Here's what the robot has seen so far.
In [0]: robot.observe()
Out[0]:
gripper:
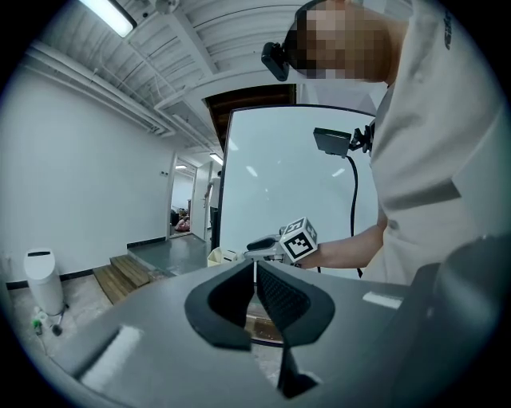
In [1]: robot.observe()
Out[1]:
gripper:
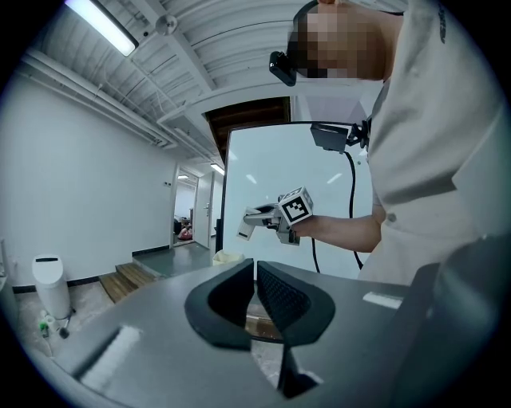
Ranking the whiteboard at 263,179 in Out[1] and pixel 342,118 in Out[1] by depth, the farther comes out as pixel 342,118 in Out[1].
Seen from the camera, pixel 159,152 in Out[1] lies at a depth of 207.7 centimetres.
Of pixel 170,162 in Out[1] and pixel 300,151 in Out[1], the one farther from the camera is pixel 170,162 in Out[1].
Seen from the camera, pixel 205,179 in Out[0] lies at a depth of 301.2 centimetres.
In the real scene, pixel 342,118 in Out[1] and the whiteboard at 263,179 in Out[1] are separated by 215.2 centimetres, point to point.
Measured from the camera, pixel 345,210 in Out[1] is 50.4 centimetres away.
